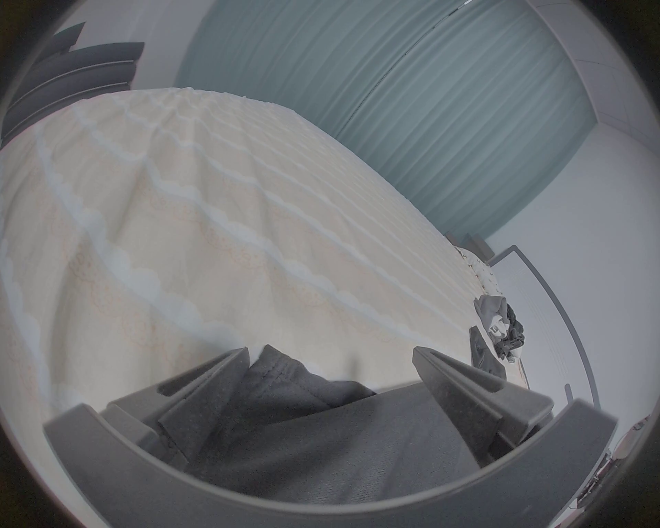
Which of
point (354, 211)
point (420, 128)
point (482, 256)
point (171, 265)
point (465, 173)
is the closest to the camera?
point (171, 265)

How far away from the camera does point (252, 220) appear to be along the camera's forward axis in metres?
0.150

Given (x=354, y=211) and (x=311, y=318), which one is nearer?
(x=311, y=318)

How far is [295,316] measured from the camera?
0.123 metres

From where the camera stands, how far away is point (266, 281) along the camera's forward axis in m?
0.124

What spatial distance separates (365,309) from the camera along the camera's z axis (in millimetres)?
174

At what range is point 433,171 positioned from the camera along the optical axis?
4.024ft

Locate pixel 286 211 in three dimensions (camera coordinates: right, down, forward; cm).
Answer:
(-4.7, -5.7, 19.0)

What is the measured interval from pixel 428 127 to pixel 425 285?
1389mm

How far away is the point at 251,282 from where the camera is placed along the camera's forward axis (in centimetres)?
11.7

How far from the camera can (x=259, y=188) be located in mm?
185

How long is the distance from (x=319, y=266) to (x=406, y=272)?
191 mm

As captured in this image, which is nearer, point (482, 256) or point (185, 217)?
point (185, 217)

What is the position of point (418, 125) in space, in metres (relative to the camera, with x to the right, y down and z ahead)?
(0.667, -1.025, 1.033)

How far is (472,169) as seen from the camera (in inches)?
44.36

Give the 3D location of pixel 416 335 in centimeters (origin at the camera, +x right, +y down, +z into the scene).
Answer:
(10.9, 9.0, 20.1)

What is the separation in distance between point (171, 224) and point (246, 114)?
43.5 centimetres

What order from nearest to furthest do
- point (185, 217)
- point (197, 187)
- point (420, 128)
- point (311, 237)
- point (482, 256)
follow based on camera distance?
point (185, 217)
point (197, 187)
point (311, 237)
point (420, 128)
point (482, 256)

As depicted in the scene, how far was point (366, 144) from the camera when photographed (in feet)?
3.960

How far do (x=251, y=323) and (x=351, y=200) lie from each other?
0.995ft

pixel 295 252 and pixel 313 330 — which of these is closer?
pixel 313 330

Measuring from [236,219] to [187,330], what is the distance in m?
0.097

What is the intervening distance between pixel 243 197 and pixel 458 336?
415 millimetres
